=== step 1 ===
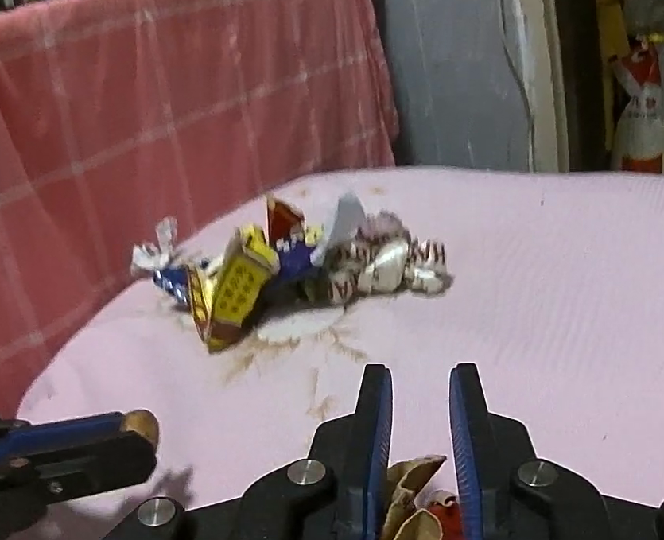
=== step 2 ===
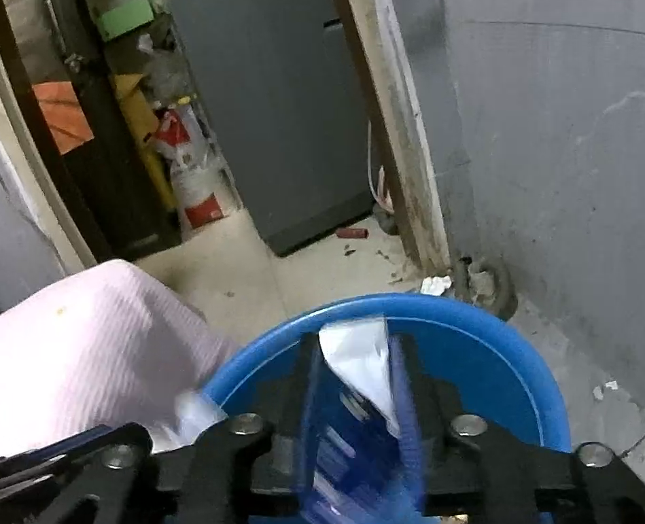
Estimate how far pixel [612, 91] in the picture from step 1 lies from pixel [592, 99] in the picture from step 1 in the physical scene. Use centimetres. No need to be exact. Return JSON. {"answer_cm": 10}
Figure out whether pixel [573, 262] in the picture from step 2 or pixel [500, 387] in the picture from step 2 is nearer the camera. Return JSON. {"answer": "pixel [500, 387] in the picture from step 2"}
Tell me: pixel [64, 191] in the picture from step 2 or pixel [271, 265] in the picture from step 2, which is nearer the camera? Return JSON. {"answer": "pixel [64, 191] in the picture from step 2"}
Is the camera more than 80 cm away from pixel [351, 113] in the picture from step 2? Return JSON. {"answer": true}
